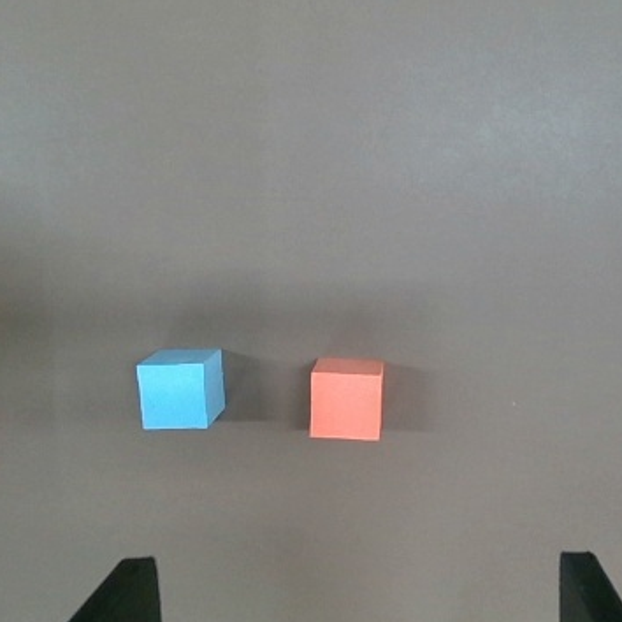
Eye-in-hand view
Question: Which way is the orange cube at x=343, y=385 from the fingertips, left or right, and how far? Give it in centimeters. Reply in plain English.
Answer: Best guess: 3.9 cm left.

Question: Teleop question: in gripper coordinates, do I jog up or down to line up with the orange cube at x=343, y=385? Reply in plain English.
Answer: It's down in the gripper's frame.

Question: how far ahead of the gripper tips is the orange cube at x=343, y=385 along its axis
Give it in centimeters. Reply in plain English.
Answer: 42.8 cm ahead.

